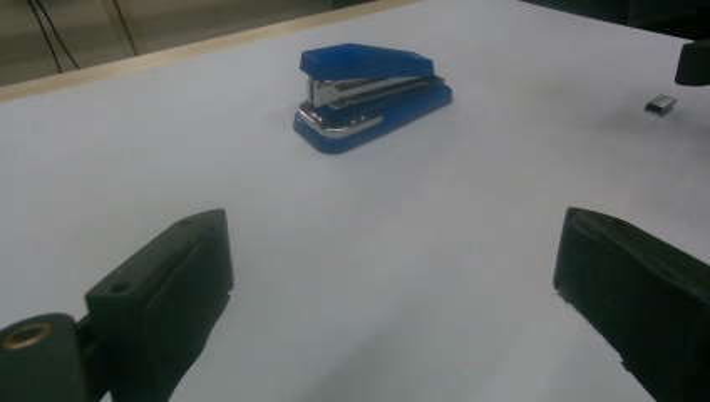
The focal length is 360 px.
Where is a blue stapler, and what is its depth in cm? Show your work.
Location: (375, 87)
Edges: (297, 114), (424, 57)
Span in the image = sqrt((424 - 297)^2 + (114 - 57)^2) = 139 px
Actual span: about 10.9 cm
Distance from the camera = focal length * actual span / span in the image = 360 * 10.9 / 139 = 28.2 cm
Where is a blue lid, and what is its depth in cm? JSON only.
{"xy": [344, 62], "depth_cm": 23.9}
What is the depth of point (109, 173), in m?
0.238
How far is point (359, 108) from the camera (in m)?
0.264
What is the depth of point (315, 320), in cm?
16.5
